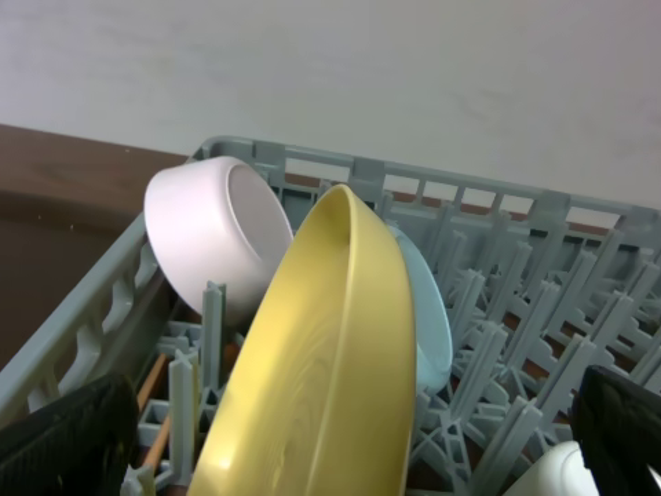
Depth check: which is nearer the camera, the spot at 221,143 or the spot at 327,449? the spot at 327,449
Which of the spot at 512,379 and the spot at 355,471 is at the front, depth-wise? the spot at 355,471
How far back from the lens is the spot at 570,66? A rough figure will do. 21 in
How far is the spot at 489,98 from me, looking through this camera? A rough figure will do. 22 in
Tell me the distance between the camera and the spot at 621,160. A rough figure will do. 23 in
